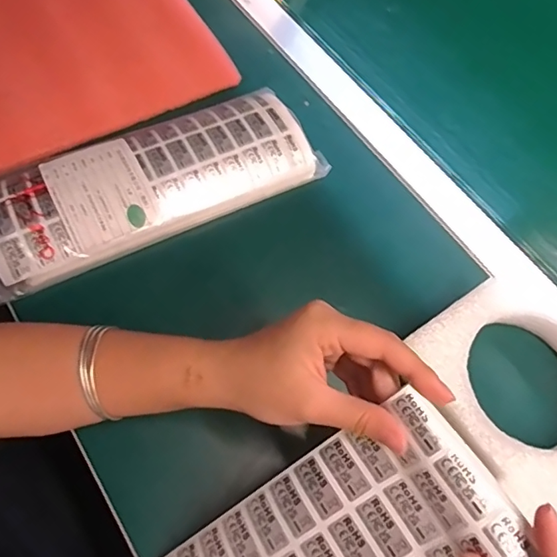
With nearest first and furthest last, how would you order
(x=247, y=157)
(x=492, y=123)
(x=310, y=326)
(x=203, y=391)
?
(x=310, y=326), (x=203, y=391), (x=247, y=157), (x=492, y=123)

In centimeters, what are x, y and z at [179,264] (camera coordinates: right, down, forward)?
(-8.7, -1.2, 42.4)

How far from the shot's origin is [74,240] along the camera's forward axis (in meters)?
0.378

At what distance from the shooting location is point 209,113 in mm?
438

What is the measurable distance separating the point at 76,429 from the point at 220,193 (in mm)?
214

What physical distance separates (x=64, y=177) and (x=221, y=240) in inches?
5.54

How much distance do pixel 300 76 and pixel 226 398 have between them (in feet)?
1.128

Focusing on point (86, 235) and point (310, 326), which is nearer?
point (310, 326)

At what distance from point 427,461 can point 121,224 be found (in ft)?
0.894

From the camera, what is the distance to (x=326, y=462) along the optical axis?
296mm

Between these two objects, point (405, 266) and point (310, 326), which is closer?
point (310, 326)

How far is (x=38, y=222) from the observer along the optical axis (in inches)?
14.66

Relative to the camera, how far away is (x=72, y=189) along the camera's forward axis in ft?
1.269

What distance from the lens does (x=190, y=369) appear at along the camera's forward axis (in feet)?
0.997

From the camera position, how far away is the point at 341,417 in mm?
274

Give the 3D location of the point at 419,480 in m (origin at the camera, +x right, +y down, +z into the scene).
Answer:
(0.073, 0.105, 0.273)

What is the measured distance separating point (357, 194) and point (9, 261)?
0.982 ft

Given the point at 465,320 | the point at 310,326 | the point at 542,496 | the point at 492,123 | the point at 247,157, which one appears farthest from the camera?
the point at 492,123

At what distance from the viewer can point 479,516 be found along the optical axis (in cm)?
25.8

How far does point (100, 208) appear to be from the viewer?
0.386 metres

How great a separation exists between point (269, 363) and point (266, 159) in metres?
0.208

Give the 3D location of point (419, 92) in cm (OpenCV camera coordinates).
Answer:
(32.6, -43.5, 115.4)

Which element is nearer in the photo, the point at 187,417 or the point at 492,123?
the point at 187,417
